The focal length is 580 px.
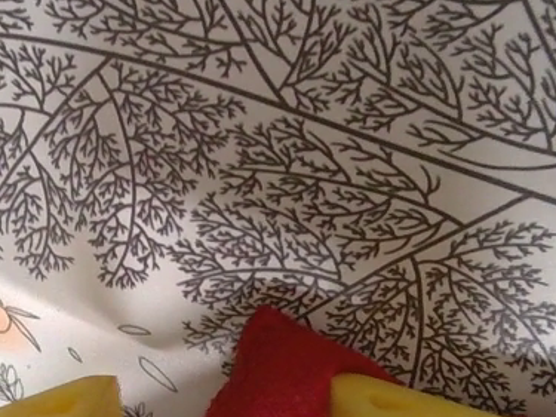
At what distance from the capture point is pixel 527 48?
2.94 inches

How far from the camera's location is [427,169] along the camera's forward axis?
82 millimetres

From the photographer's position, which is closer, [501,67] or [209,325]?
[501,67]

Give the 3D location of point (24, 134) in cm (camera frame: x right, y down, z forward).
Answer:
(-4.1, -1.2, 9.0)

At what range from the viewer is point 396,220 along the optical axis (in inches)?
3.39

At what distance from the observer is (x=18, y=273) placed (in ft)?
0.330

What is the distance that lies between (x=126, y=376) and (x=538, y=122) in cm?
7.9

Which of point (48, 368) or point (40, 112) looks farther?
point (48, 368)

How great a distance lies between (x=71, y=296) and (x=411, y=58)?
69 millimetres

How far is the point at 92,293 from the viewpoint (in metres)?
0.100

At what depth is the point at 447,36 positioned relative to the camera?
75mm

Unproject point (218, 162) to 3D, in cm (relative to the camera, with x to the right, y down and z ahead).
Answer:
(-0.9, -0.7, 8.7)

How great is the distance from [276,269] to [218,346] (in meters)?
0.019

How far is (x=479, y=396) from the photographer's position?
0.095 metres

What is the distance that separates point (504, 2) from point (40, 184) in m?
0.073

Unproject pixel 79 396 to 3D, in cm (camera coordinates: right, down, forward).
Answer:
(-2.8, 2.7, 7.9)

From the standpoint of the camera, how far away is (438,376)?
9.5 centimetres

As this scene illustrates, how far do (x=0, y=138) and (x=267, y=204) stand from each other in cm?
4.5

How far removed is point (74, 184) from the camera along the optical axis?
92 millimetres
